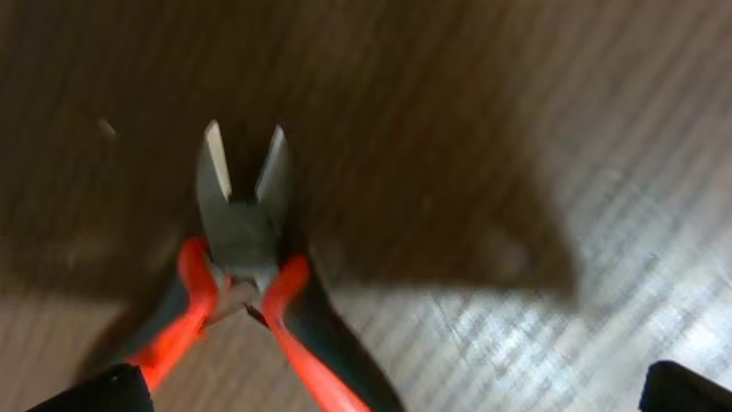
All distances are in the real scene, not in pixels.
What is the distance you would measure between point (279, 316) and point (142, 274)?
1.35 inches

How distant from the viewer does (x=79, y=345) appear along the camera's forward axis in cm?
12.4

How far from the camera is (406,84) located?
10.0 centimetres

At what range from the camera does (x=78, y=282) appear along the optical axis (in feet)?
0.39

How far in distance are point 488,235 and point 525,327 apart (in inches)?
0.90

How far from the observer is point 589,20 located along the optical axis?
0.309 ft

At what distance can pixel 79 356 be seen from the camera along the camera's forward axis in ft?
0.41

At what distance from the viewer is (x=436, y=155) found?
4.07 inches

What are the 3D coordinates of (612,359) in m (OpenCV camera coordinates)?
(0.054, 0.034, 0.112)

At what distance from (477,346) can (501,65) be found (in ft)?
0.20

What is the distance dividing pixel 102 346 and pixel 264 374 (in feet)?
0.13

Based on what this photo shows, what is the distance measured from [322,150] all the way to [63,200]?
5.8 centimetres

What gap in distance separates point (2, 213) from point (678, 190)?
5.58 inches

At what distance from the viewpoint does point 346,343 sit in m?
0.12

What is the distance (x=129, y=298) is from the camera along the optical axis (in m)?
0.12

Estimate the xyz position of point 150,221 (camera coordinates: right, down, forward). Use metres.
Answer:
(-0.046, 0.003, 0.113)

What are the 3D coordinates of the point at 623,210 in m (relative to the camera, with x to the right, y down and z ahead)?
(0.052, 0.001, 0.103)

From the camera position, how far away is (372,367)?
118 mm
